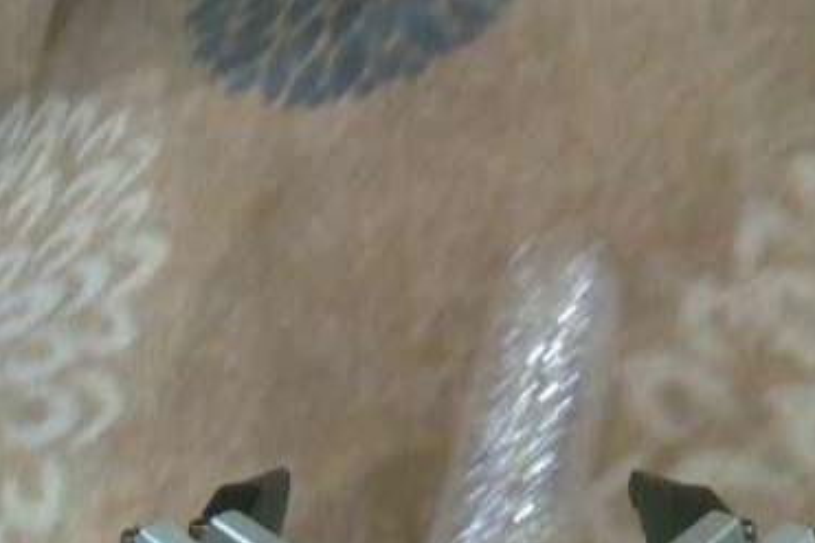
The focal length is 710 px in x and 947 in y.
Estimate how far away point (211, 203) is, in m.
0.530
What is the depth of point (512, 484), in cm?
35.3
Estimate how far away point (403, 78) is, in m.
0.532
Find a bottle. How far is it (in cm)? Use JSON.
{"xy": [526, 388], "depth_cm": 37.7}
